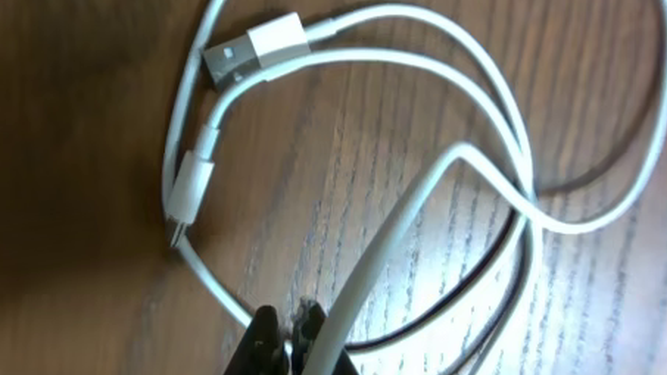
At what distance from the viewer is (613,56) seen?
143 mm

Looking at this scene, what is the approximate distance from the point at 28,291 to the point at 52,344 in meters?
0.017

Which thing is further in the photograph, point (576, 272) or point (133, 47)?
point (576, 272)

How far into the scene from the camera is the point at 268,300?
0.444 feet

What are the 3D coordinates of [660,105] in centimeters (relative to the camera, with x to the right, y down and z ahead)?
(9.3, -2.4, 14.8)

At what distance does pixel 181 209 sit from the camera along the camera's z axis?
12.5 centimetres

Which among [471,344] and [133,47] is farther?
[471,344]

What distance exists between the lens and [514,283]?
0.148 metres

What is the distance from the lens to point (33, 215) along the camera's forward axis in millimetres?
119

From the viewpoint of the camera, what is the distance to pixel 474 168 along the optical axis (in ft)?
0.462

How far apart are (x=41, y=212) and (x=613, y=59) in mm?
164

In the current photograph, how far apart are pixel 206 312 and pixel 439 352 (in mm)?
70

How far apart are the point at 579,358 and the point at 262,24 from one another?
0.138 meters

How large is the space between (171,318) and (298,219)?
0.045 metres

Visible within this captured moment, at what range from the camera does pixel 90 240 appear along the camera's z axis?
0.404 ft

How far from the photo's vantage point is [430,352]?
0.147 meters

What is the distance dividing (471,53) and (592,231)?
65mm

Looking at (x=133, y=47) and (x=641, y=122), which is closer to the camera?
(x=133, y=47)

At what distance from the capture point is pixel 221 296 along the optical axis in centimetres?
13.1

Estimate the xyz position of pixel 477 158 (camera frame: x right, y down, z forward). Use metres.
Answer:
(0.040, -0.008, 0.140)

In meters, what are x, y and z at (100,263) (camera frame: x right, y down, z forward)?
(-0.064, 0.021, 0.125)
